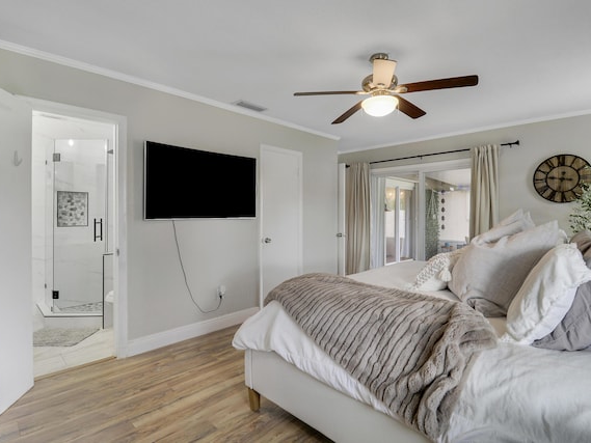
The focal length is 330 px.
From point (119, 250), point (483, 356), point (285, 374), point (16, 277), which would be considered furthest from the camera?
point (119, 250)

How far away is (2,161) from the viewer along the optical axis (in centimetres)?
213

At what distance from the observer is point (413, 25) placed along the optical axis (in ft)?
6.83

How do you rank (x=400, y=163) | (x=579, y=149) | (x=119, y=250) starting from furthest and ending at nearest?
(x=400, y=163), (x=579, y=149), (x=119, y=250)

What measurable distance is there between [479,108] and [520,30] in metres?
1.61

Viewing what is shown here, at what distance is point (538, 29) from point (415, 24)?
807 mm

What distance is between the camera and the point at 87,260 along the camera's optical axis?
4.36m

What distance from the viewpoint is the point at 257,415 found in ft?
6.77

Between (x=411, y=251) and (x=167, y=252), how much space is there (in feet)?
13.3

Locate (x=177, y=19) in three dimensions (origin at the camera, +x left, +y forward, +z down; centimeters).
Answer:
(72, 205, -124)

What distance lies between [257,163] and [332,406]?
9.39 ft

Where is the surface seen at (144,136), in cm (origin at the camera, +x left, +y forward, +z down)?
(135, 301, -76)

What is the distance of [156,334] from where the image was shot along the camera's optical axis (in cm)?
309

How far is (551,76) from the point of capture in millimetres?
2810

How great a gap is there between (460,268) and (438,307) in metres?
0.65

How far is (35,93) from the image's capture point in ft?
8.07

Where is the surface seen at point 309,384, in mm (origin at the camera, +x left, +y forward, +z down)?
(-72, 1739, 851)

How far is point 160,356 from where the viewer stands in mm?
2922

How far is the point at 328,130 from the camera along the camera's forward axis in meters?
4.62

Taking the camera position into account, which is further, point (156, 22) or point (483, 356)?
point (156, 22)

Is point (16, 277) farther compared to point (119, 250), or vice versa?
point (119, 250)

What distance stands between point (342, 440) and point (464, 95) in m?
3.18
